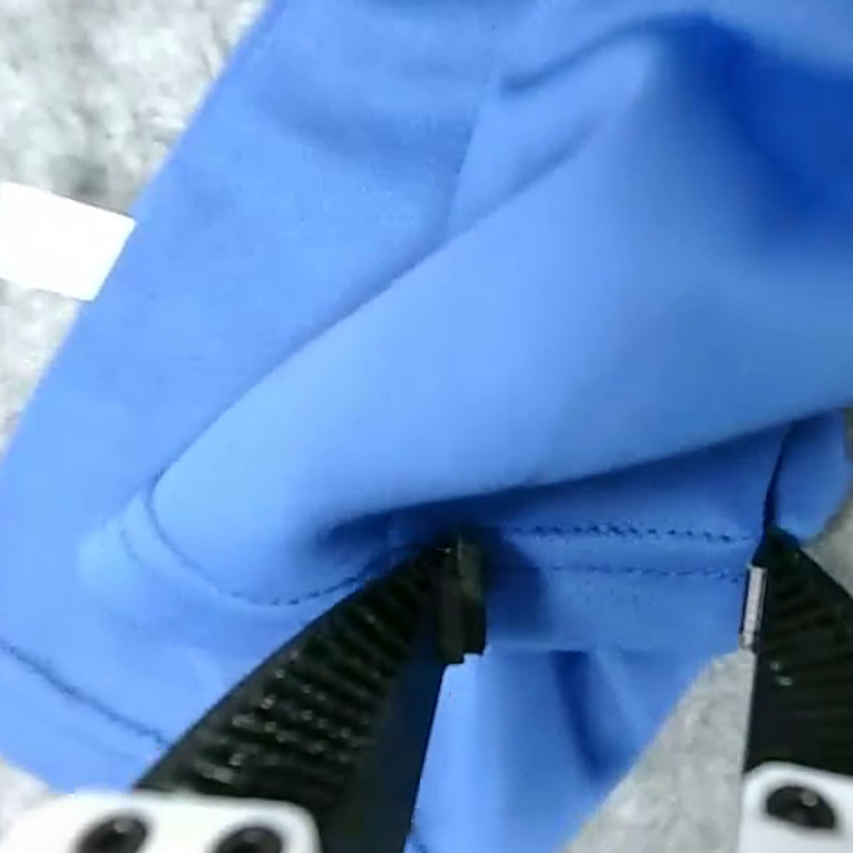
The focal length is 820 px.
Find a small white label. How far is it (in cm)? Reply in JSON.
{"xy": [60, 242], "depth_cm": 13.6}
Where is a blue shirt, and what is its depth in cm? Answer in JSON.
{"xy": [644, 271], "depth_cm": 10.7}
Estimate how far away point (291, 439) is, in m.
0.118
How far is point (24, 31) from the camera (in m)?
0.135
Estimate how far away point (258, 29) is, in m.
0.128
